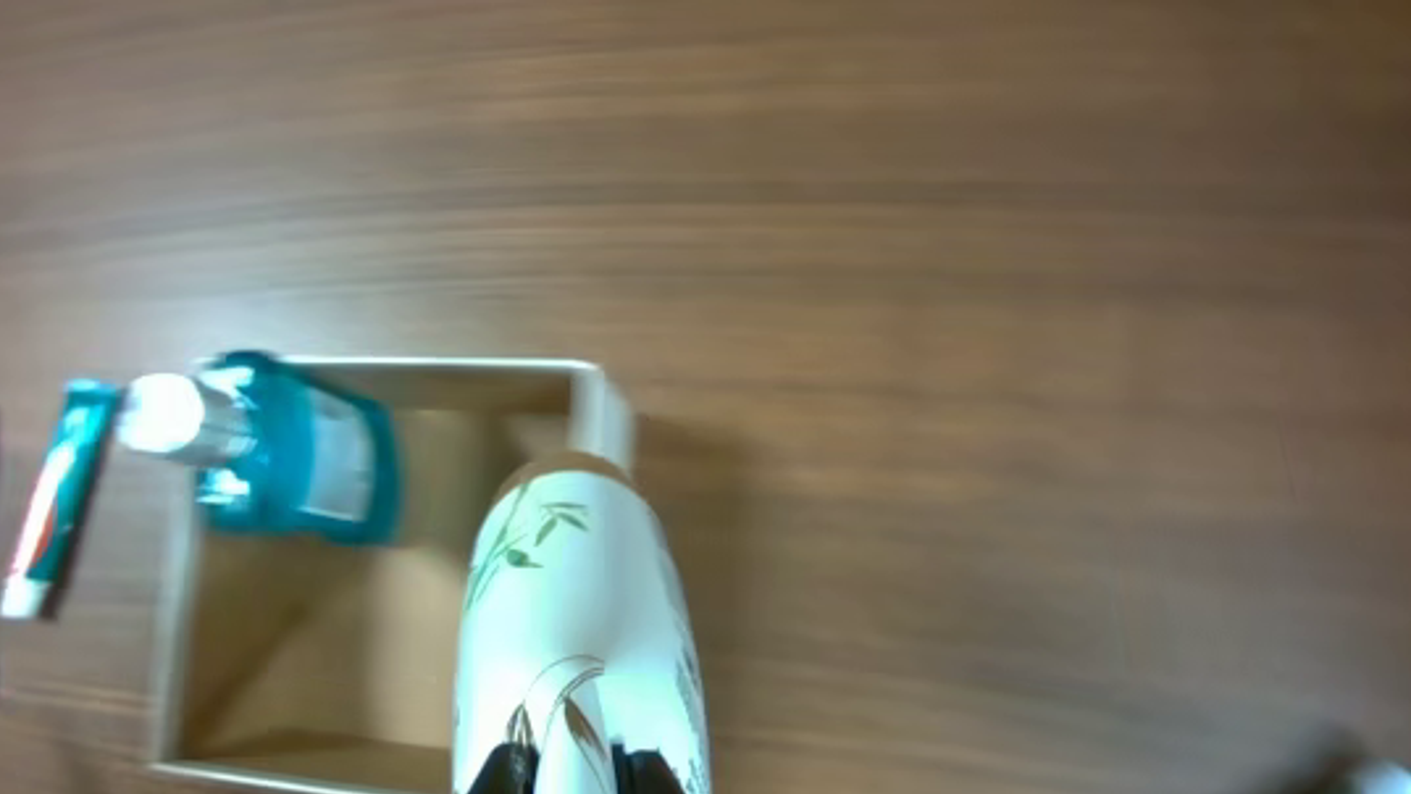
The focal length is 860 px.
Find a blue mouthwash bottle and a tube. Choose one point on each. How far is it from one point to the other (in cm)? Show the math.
Blue mouthwash bottle: pixel (285, 443), depth ≈ 35.5 cm
Tube: pixel (93, 398), depth ≈ 51.0 cm
Offset across the image ≈ 17.6 cm
Depth offset = 51.0 - 35.5 = 15.5 cm
Total distance = √(offset across the image² + depth offset²) = √(17.6² + 15.5²) = 23.5 cm
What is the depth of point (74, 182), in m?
0.55
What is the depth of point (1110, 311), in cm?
41.0
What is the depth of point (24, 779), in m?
0.49
